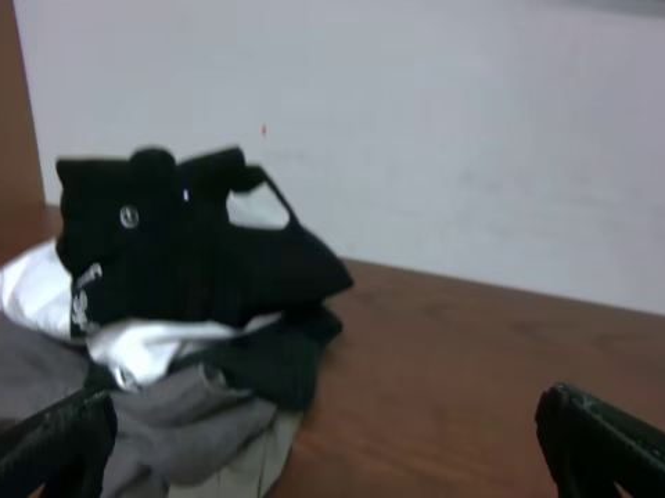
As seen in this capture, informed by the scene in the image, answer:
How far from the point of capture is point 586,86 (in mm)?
531

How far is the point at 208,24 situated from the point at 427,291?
450 millimetres

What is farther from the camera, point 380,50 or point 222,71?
point 222,71

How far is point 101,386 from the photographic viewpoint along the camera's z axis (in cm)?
27.5

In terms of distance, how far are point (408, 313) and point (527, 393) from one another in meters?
0.161

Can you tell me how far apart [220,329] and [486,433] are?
251 mm

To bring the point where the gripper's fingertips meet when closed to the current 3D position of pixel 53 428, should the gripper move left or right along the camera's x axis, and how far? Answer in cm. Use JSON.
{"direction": "left", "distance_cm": 4.5}

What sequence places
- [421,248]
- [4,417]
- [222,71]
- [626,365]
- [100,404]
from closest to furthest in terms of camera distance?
[100,404] < [4,417] < [626,365] < [222,71] < [421,248]

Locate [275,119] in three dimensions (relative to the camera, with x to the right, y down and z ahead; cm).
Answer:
(-7.8, -17.5, 60.8)

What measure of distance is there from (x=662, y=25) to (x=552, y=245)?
0.911 ft

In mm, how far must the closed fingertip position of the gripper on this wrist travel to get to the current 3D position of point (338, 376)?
352

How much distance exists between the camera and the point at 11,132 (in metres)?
0.633

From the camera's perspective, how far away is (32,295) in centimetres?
32.3

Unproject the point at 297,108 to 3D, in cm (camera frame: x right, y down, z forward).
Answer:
(-4.7, -18.7, 59.7)

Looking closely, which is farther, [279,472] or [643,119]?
[643,119]

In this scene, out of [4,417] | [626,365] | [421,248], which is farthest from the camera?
[421,248]

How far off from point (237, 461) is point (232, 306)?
0.107m

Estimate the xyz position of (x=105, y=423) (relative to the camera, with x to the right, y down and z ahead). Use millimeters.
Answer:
(-47, 36, 92)

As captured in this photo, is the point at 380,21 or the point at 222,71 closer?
the point at 380,21

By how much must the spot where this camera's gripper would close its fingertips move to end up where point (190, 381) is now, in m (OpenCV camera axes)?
(-0.082, 0.044, 0.168)

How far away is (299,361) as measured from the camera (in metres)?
0.336

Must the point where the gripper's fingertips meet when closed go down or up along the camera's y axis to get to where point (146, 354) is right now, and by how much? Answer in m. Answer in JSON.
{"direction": "down", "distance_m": 0.032}

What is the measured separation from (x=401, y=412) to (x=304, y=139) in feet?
1.234

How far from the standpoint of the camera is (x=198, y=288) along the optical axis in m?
0.296

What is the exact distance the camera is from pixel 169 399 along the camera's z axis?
0.264 meters

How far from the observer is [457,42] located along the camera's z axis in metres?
0.535

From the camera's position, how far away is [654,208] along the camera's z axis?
0.572m
